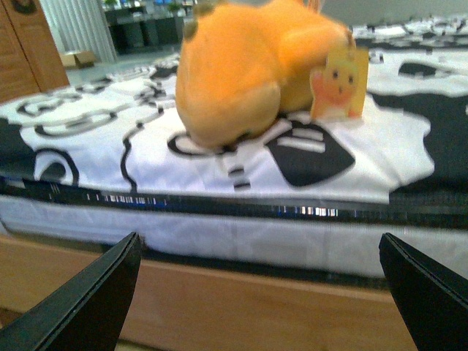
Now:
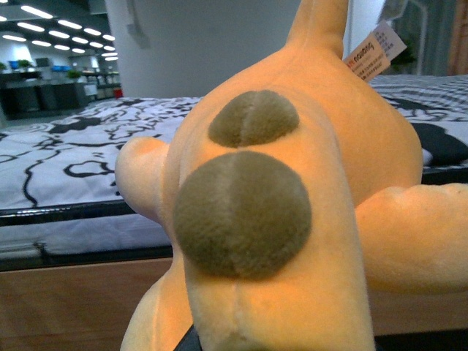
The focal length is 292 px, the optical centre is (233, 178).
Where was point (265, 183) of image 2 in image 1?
moved
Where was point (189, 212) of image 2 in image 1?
moved
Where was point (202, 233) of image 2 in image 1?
moved
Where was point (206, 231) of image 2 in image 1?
moved
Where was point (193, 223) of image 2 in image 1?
moved
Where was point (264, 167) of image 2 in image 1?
moved
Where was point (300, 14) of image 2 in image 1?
out of view
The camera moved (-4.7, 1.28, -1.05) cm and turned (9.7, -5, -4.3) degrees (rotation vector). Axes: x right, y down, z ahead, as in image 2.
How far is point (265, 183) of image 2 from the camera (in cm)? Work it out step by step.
Same point in image 1: it moved, so can't triangulate
Estimated depth ≈ 6.4 cm
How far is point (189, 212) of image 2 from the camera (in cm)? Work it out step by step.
Same point in image 1: it moved, so can't triangulate
Estimated depth ≈ 6.5 cm
